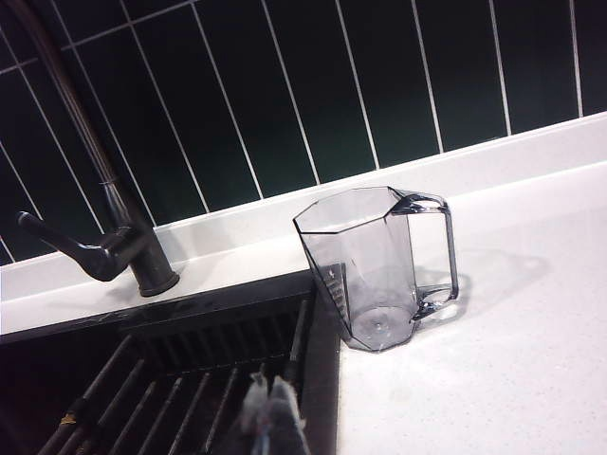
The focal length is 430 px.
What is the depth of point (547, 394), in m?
0.239
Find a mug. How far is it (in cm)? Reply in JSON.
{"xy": [369, 275], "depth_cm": 28.3}
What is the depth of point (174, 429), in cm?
39.8
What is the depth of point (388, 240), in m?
0.272
